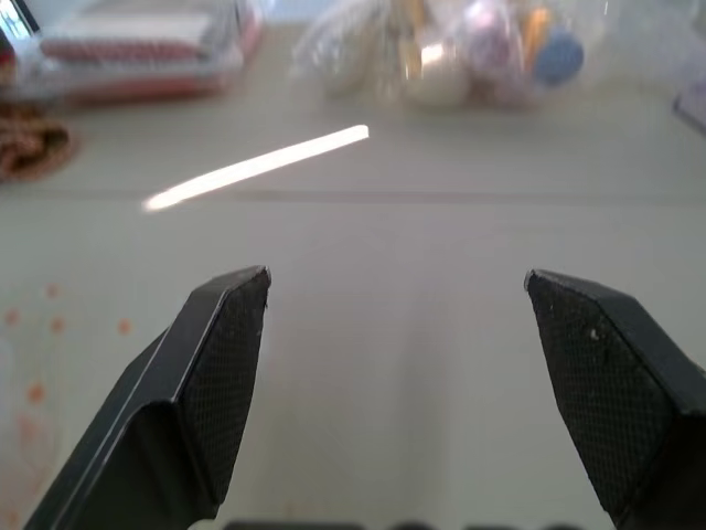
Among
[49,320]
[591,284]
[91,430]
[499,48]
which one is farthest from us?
[499,48]

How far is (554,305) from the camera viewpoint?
0.297 feet

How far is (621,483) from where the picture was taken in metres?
0.067

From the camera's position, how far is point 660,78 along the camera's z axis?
0.334 m

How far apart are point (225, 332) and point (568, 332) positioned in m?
0.064

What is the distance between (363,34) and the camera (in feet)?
1.252

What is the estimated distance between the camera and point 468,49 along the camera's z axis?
0.342 m

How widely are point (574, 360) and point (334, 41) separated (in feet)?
1.252

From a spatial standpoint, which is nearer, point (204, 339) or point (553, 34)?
point (204, 339)

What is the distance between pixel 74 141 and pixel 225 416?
17.47 inches

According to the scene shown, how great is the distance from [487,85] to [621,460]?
333 mm

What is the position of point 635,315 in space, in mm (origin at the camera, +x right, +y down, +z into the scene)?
(47, 8, 71)

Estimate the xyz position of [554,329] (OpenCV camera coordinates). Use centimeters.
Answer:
(4.2, 1.3, 9.0)

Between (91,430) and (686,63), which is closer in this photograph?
(91,430)

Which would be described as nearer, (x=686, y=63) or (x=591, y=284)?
(x=591, y=284)

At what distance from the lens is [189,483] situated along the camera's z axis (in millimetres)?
66

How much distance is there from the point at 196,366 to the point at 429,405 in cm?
13.3

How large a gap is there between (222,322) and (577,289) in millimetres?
65

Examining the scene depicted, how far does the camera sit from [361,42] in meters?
0.382

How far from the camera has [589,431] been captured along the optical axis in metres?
0.075

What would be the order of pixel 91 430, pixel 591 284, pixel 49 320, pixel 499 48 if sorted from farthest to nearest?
pixel 499 48
pixel 49 320
pixel 591 284
pixel 91 430

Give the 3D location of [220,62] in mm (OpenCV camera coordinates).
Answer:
(-135, -212, 454)

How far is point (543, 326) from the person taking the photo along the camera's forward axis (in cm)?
9.6
